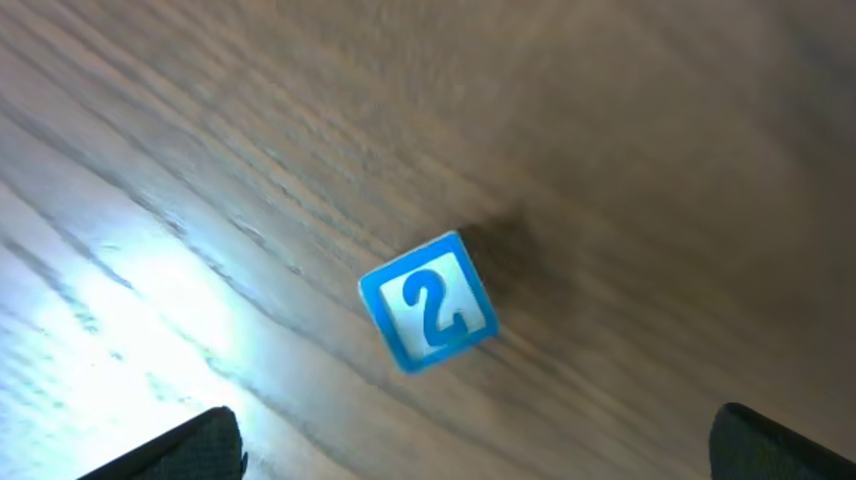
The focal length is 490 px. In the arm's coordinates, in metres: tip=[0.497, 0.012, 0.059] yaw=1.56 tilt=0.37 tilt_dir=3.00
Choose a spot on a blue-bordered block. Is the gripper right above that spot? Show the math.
Blue-bordered block: pixel (422, 292)
Going straight down, the gripper lands at: (457, 357)
Offset right in the picture ≈ -0.010 m
Offset up in the picture ≈ 0.026 m
Picture right, in the arm's axes = (cos(yaw), sin(yaw)) = (cos(1.56), sin(1.56)) = (0.011, 1.000)
Picture up, in the arm's axes = (-sin(yaw), cos(yaw)) = (-1.000, 0.011)
Move = offset right · picture right + offset up · picture up = -0.010 · (0.011, 1.000) + 0.026 · (-1.000, 0.011) = (-0.026, -0.010) m
Goal = tip + move = (0.497, 0.012) + (-0.026, -0.010) = (0.471, 0.002) m
Length of the move = √((-0.026)² + (-0.010)²) = 0.028 m
Lined up (within 0.02 m)? 0.028 ≥ 0.02, so no
